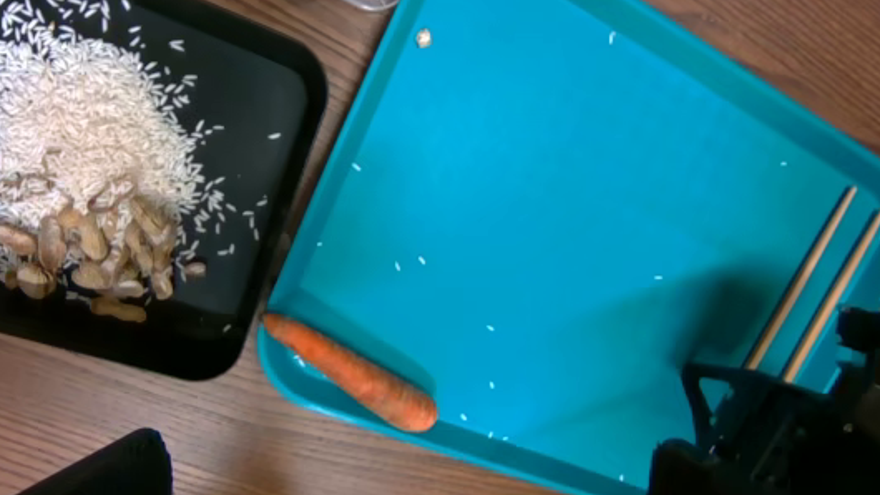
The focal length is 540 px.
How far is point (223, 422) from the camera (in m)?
0.339
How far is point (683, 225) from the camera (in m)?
0.362
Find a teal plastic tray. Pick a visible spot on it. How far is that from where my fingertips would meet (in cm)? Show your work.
Where the fingertips would meet: at (407, 460), depth ≈ 9.5 cm
Teal plastic tray: at (581, 190), depth ≈ 34.2 cm
Ahead = object depth − fingertip depth = 34.2 − 9.5 = 24.7 cm
Right of the fingertips ≈ 10.9 cm
Down from the fingertips ≈ -8.4 cm
Distance = √(ahead² + right² + down²) = √(24.7² + 10.9² + (-8.4)²) = 28.3 cm
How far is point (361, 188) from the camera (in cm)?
31.7
